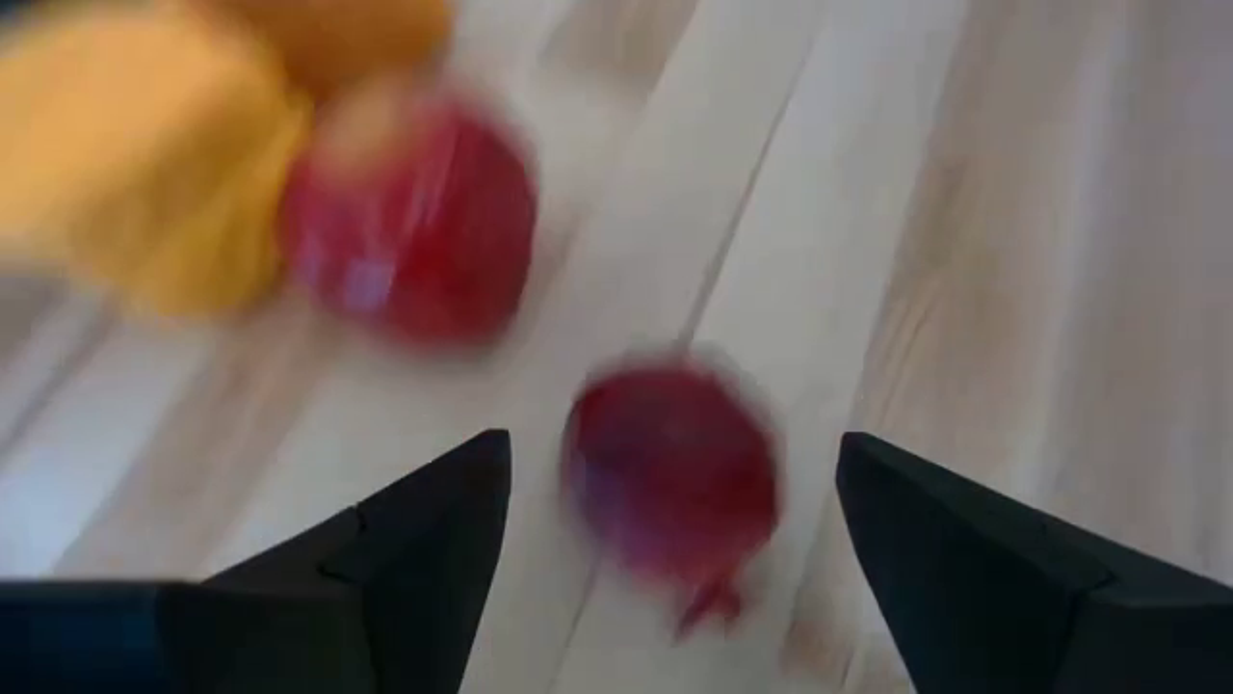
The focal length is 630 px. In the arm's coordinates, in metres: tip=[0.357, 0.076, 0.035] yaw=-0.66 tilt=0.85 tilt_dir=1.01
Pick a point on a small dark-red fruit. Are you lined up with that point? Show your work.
Small dark-red fruit: at (671, 479)
Spot straight below the gripper: (677, 468)
Gap right in the picture ≈ -0.001 m
Gap up in the picture ≈ -0.002 m
Picture right, in the arm's axes = (cos(yaw), sin(yaw)) = (cos(-0.66), sin(-0.66)) = (0.790, -0.613)
Picture up, in the arm's axes = (-sin(yaw), cos(yaw)) = (0.613, 0.790)
Move = gap right × picture right + gap up × picture up = -0.001 × (0.790, -0.613) + (-0.002) × (0.613, 0.790) = (-0.002, -0.001) m
Goal = tip + move = (0.357, 0.076) + (-0.002, -0.001) = (0.355, 0.075) m
Distance to move = √((-0.002)² + (-0.001)²) = 0.002 m
Lined up (within 0.02 m)? 0.002 < 0.02, so yes
